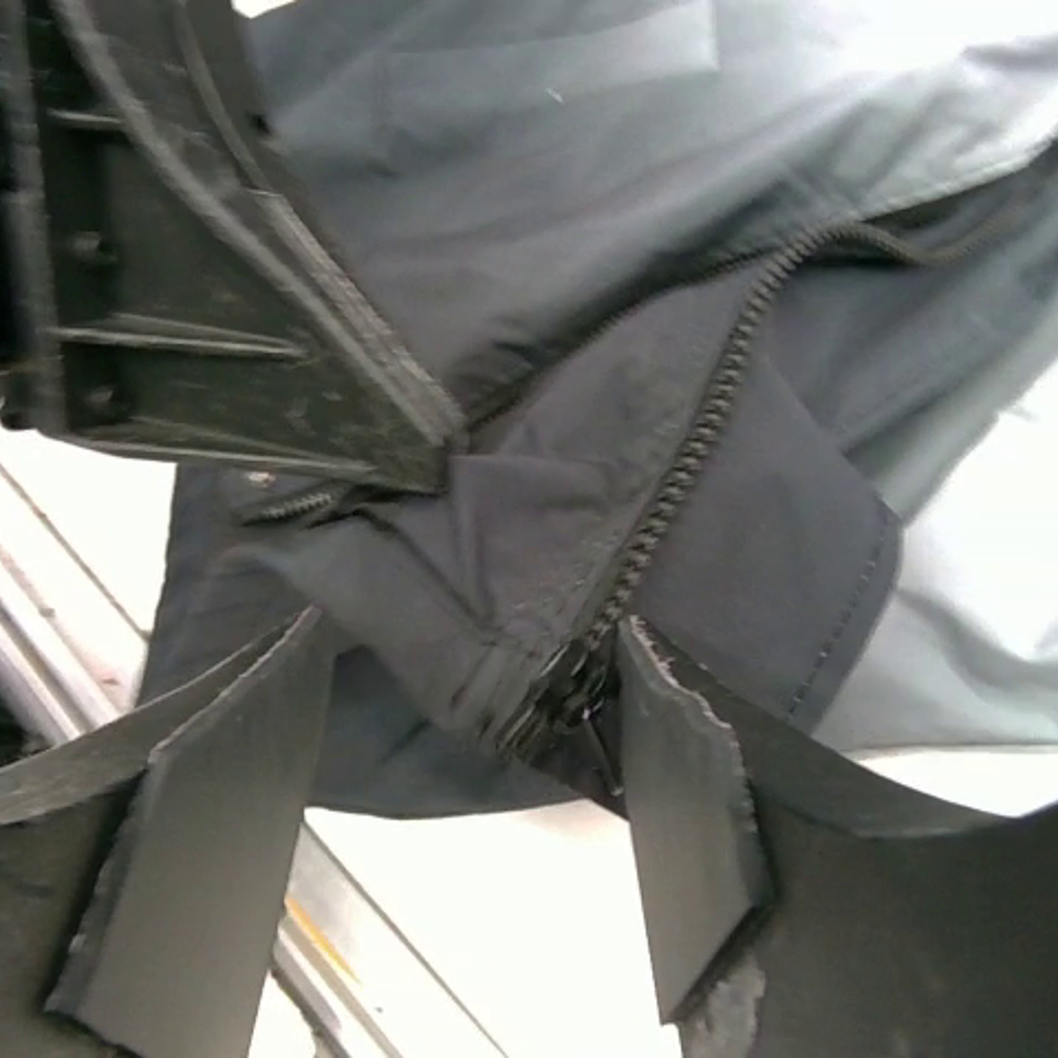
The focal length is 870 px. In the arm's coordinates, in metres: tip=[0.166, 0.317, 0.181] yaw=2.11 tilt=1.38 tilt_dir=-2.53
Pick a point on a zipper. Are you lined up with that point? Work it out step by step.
Zipper: pixel (682, 474)
Where the gripper would land if lowered vertically: (487, 656)
Error right in the image ≈ 0.037 m
Error up in the image ≈ 0.035 m
Image right, in the arm's axes = (cos(yaw), sin(yaw)) = (cos(2.11), sin(2.11)) = (-0.513, 0.858)
Image up, in the arm's axes = (-sin(yaw), cos(yaw)) = (-0.858, -0.513)
Move = error right * image right + error up * image up = 0.037 * (-0.513, 0.858) + 0.035 * (-0.858, -0.513) = (-0.049, 0.014) m
Target = tip + move = (0.166, 0.317) + (-0.049, 0.014) = (0.117, 0.331) m
Distance to move = sqrt((-0.049)^2 + 0.014^2) = 0.051 m
Lined up (within 0.02 m)? 0.051 >= 0.02, so no
